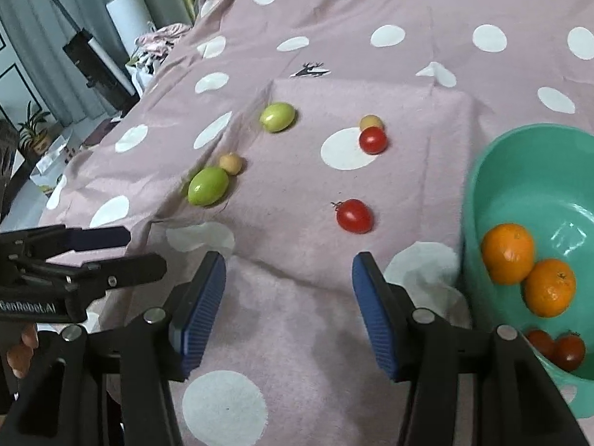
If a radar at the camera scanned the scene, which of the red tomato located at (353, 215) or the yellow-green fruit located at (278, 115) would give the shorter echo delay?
The red tomato

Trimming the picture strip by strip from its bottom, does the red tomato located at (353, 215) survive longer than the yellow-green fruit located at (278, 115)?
No

